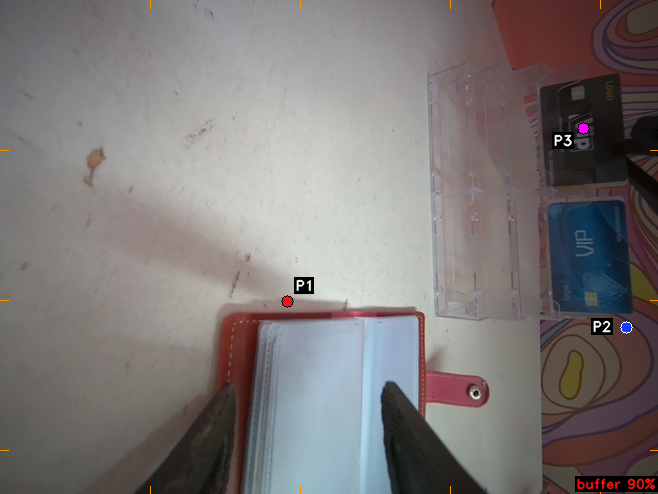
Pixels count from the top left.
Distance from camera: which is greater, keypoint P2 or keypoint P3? keypoint P2
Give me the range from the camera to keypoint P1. 12.4 centimetres
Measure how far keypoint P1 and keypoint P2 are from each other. 78.6 centimetres
